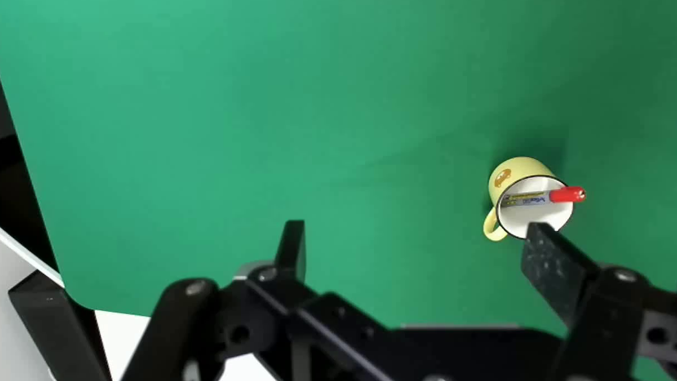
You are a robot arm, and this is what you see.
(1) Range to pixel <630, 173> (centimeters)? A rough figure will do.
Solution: 58 centimeters
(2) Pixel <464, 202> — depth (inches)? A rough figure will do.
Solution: 25 inches
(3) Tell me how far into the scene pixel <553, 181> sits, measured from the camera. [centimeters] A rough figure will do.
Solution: 54 centimeters
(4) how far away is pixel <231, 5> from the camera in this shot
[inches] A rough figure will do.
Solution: 22 inches
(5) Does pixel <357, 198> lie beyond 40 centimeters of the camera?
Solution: Yes
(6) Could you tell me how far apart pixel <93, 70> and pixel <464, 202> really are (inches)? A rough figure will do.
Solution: 24 inches
